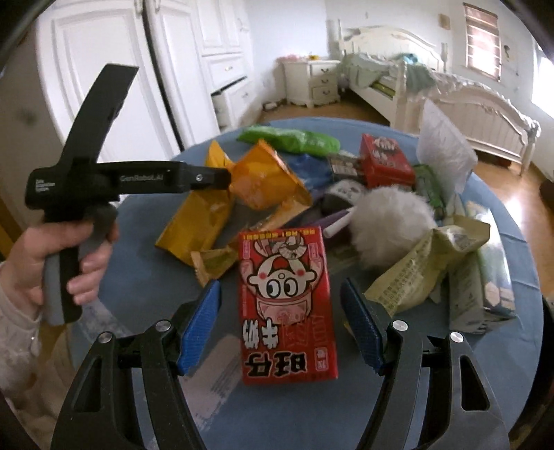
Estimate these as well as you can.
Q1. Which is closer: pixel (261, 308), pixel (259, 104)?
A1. pixel (261, 308)

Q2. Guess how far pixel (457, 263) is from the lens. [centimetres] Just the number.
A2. 11.9

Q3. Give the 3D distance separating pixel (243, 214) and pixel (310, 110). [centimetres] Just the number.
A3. 237.6

